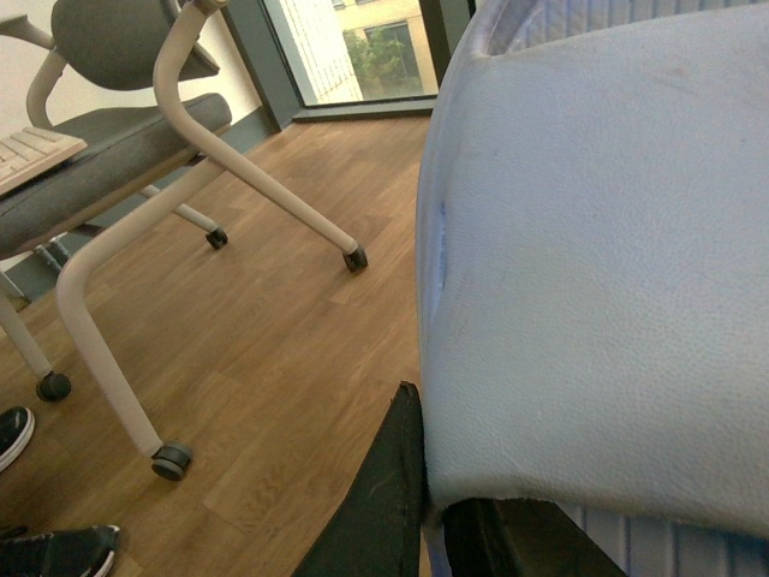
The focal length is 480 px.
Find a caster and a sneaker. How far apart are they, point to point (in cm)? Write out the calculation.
Caster: pixel (172, 462), depth ≈ 74.1 cm
Sneaker: pixel (89, 559), depth ≈ 65.0 cm
Offset across the image ≈ 12.6 cm
Depth offset = 74.1 - 65.0 = 9.1 cm
Total distance = √(offset across the image² + depth offset²) = √(12.6² + 9.1²) = 15.5 cm
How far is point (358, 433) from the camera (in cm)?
72.7
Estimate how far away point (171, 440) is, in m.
0.834
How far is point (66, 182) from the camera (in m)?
0.642
